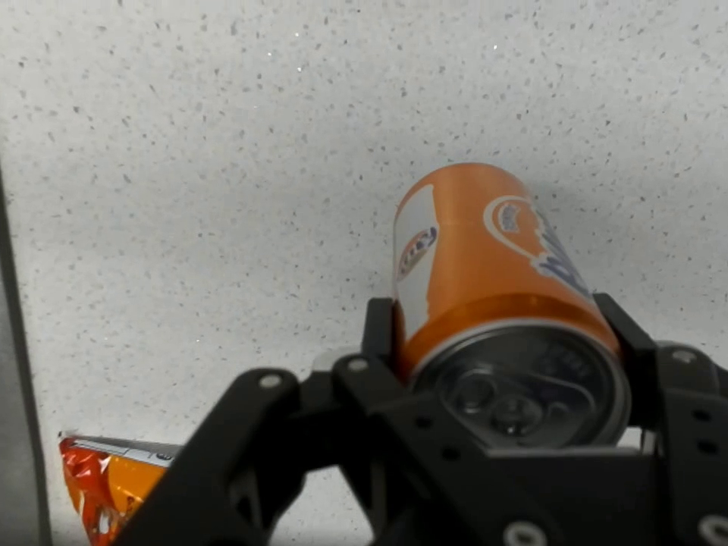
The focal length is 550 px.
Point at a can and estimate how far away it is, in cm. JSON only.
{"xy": [504, 334], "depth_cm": 12.7}
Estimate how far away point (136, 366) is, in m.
0.329
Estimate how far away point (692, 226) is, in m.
0.307
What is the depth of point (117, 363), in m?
0.327
